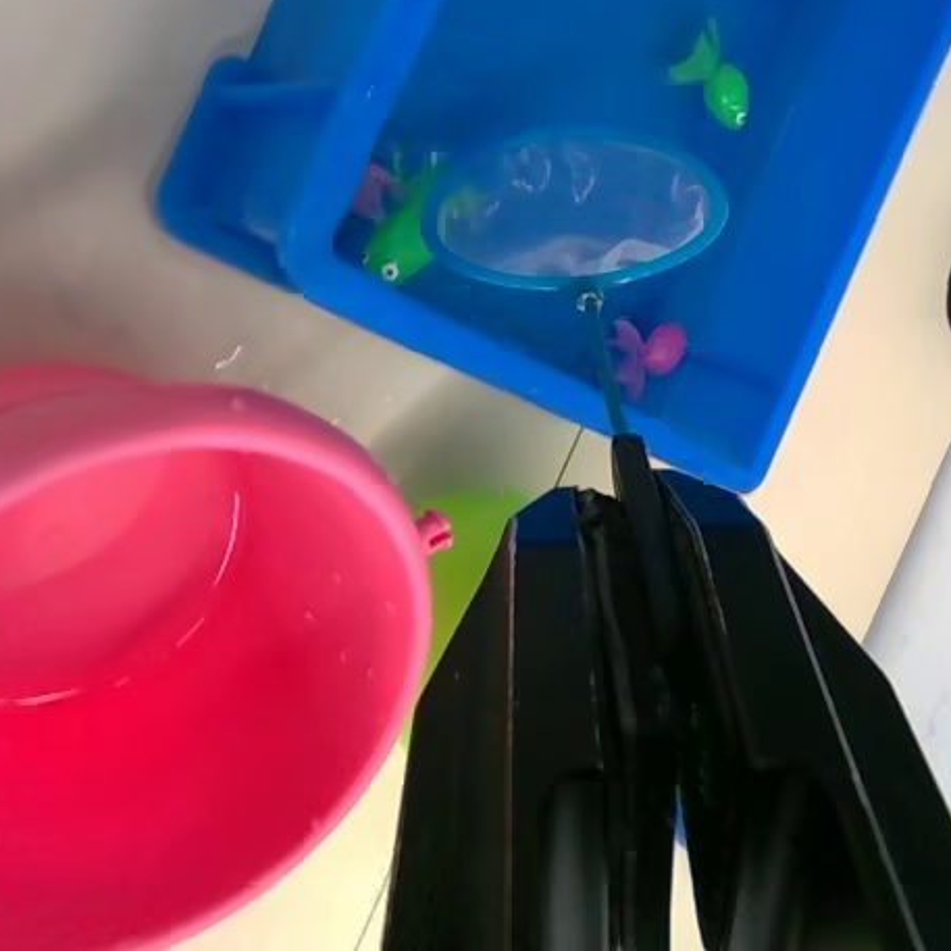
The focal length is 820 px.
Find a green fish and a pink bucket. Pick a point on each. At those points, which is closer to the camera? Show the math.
Green fish: pixel (702, 67), depth ~ 27.5 cm
Pink bucket: pixel (169, 598), depth ~ 20.4 cm
Comparison: 20.4 < 27.5
Closer: pink bucket
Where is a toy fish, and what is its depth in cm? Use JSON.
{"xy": [656, 356], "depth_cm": 28.4}
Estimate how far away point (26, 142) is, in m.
0.17
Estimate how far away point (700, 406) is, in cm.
28.3
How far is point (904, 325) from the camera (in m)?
0.47
